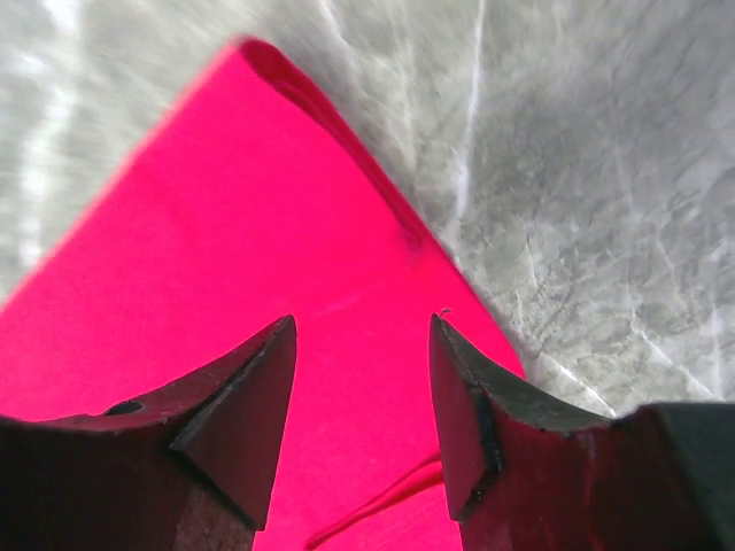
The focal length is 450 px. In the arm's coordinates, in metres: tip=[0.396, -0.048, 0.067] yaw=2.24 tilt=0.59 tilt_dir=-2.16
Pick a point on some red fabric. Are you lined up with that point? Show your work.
Red fabric: pixel (250, 215)
Spot straight below the gripper: (388, 280)
Error right in the image ≈ -0.061 m
Error up in the image ≈ 0.028 m
Image right, in the arm's axes = (cos(yaw), sin(yaw)) = (cos(2.24), sin(2.24)) = (-0.620, 0.784)
Image up, in the arm's axes = (-sin(yaw), cos(yaw)) = (-0.784, -0.620)
Move = error right × image right + error up × image up = -0.061 × (-0.620, 0.784) + 0.028 × (-0.784, -0.620) = (0.016, -0.065) m
New position = tip + move = (0.396, -0.048) + (0.016, -0.065) = (0.412, -0.113) m
Length of the move = √(0.016² + (-0.065)²) = 0.067 m
Lined up (within 0.02 m)? 0.067 ≥ 0.02, so no
